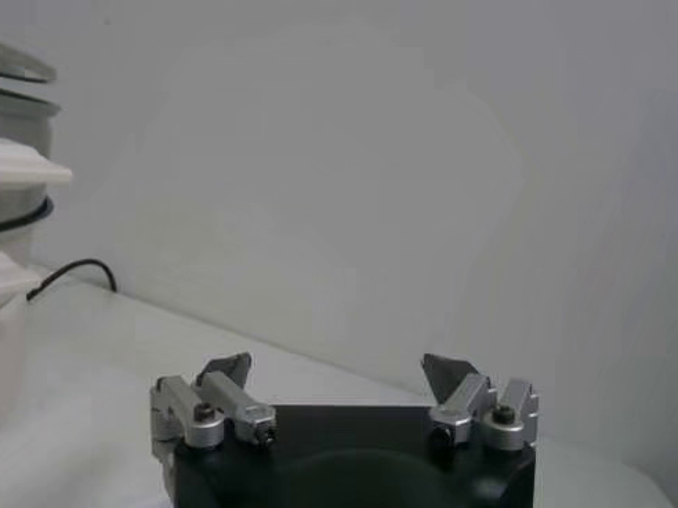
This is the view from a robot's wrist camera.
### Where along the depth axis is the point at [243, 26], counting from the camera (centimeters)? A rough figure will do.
49

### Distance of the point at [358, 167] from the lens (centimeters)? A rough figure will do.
49

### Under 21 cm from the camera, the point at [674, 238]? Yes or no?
No

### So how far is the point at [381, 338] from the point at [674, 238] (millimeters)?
296

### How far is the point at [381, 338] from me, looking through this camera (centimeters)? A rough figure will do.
51

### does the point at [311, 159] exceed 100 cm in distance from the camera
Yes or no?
No

